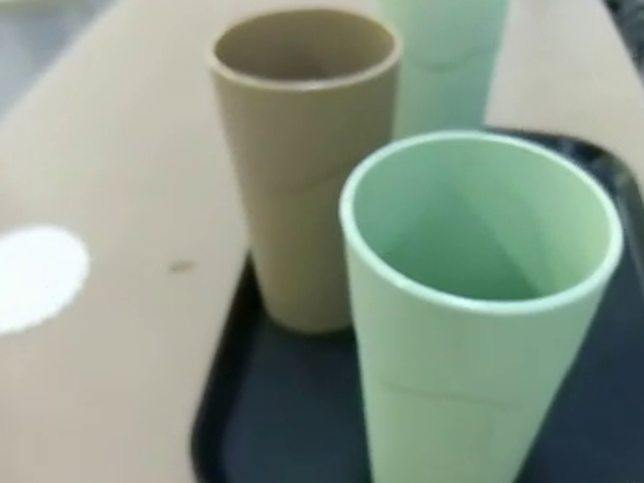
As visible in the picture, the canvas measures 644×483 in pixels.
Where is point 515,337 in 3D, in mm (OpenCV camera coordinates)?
(54, 26, 182)

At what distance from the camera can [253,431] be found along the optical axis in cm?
32.9

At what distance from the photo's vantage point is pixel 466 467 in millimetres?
235

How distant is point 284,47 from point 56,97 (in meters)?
0.368

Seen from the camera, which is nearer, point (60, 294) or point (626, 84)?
point (60, 294)

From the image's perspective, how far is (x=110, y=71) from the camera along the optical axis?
641mm

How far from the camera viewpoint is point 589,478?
0.299 metres

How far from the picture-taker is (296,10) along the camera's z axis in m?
0.327

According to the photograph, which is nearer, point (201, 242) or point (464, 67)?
point (464, 67)

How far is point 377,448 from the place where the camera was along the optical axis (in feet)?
0.862

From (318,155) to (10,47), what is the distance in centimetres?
112.0

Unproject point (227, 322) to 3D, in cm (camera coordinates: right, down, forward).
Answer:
(-5.2, 4.4, 36.7)

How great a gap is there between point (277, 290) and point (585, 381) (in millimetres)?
175

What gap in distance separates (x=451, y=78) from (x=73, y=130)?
33.5cm

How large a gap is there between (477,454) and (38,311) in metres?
0.293

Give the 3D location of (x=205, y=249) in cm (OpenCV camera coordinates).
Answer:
(-7.7, 0.5, 43.9)

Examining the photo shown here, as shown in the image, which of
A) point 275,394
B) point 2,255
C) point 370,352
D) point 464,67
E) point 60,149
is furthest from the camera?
point 60,149

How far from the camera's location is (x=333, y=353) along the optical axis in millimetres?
367

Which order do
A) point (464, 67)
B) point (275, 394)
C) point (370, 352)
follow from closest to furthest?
point (370, 352)
point (275, 394)
point (464, 67)

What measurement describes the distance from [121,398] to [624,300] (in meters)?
0.302

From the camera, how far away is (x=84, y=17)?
1114 mm

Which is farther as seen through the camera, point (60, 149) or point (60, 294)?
point (60, 149)

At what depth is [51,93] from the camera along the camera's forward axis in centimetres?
61.6
